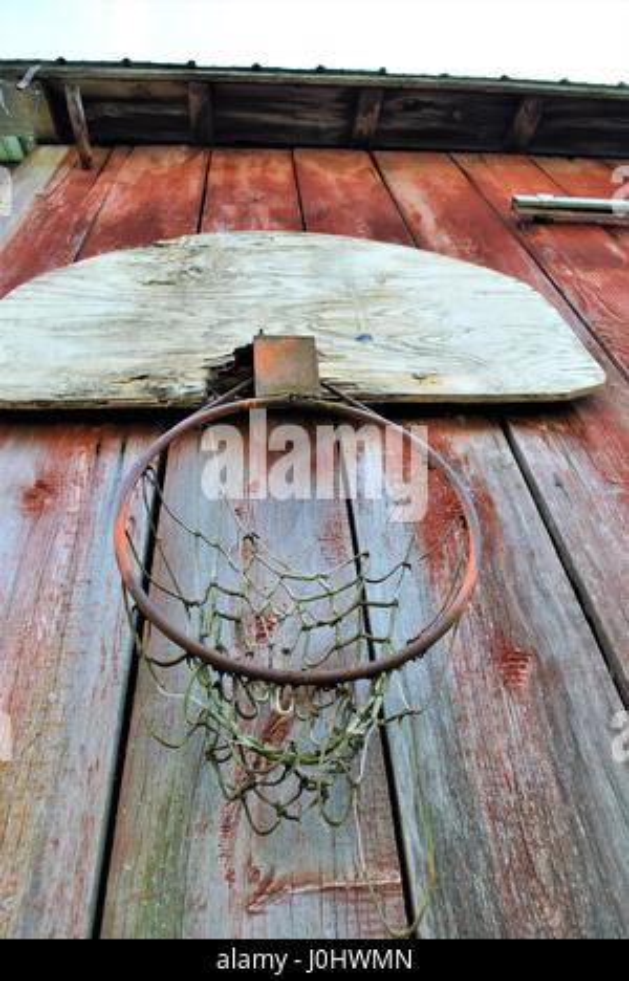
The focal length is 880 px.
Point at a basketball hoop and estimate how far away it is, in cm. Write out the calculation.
Position in the image: (279, 625)
Edge pixels: (229, 395), (330, 822)
Size in the image = √((330 - 229)² + (822 - 395)²) = 439 px
True size ≈ 58.3 cm
Distance from the camera = focal length × true size / size in the image = 880 × 58.3 / 439 = 116.9 cm
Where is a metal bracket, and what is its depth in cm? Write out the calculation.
Position in the image: (286, 365)
Edge pixels: (254, 357), (317, 376)
Size in the image = √((317 - 254)² + (376 - 357)²) = 66 px
True size ≈ 11.1 cm
Distance from the camera = focal length × true size / size in the image = 880 × 11.1 / 66 = 148.0 cm
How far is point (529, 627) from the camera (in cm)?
127.8
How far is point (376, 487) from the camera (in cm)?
147.6
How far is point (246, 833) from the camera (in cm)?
105.6
